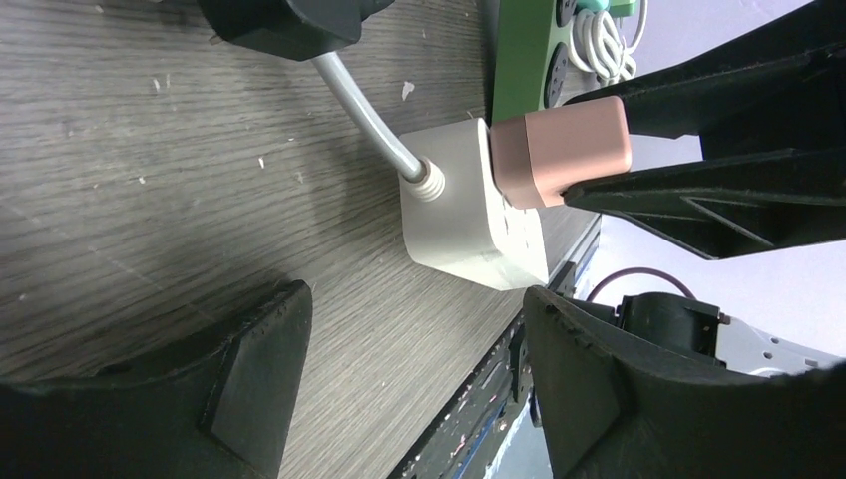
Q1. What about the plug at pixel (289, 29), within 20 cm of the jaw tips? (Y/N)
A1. Y

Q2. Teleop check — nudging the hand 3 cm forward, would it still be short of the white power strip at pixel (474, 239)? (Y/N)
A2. N

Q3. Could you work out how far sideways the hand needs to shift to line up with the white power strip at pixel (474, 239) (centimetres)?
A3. About 2.0 cm to the right.

